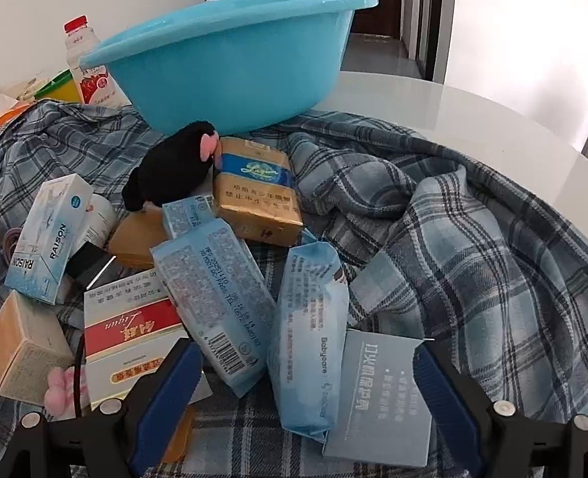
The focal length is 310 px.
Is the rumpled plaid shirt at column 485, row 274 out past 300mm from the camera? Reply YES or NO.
NO
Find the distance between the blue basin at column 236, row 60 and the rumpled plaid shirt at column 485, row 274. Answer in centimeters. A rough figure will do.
Roughly 21cm in a straight line.
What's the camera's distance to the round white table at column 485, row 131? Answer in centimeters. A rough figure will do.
Maybe 31cm.
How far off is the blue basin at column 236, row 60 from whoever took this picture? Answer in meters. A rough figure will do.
Maybe 0.19m.
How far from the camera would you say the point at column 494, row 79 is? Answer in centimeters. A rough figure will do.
Maybe 116cm.
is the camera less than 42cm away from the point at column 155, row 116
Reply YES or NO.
YES
